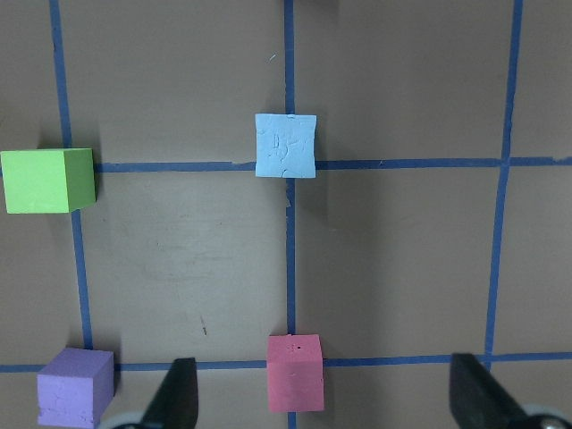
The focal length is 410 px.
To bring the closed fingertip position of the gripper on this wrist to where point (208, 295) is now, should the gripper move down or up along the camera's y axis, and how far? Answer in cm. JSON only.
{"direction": "down", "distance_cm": 3.5}

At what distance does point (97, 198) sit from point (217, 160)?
140mm

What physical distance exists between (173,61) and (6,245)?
28.0 centimetres

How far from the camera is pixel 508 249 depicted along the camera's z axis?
48.0 centimetres

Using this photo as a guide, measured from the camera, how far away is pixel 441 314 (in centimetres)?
49.3

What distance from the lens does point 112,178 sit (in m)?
0.456

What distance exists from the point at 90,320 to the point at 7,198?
0.170 meters

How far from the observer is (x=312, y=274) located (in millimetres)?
480

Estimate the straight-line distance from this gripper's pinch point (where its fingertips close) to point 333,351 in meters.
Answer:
0.357

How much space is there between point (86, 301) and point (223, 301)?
0.159 m

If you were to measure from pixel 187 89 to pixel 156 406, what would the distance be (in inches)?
15.09

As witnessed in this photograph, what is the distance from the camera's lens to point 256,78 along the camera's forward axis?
440 mm

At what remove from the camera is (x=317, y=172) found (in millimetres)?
460

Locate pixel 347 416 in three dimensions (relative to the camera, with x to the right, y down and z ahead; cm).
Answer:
(7.3, 24.8, 51.4)

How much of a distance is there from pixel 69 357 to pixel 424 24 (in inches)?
21.09

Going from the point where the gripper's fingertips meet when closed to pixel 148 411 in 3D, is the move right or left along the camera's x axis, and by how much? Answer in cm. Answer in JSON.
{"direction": "left", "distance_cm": 5.0}

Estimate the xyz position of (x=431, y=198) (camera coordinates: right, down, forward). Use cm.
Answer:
(16.1, -2.0, 46.7)

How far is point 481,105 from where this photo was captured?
450 millimetres

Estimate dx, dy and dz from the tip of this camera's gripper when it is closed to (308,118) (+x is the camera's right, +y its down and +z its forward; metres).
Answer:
(0.007, -0.150, 0.230)

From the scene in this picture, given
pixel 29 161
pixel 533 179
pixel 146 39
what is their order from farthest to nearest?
pixel 533 179, pixel 146 39, pixel 29 161

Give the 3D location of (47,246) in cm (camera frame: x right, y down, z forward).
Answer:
(-27.2, 3.4, 46.7)

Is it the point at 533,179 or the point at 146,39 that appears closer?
the point at 146,39

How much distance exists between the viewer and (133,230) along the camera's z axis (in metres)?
0.466

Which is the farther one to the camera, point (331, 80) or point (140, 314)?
point (140, 314)

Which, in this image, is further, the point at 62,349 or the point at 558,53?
the point at 62,349

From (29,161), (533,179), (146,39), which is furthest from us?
(533,179)

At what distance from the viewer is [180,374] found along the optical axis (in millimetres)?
132
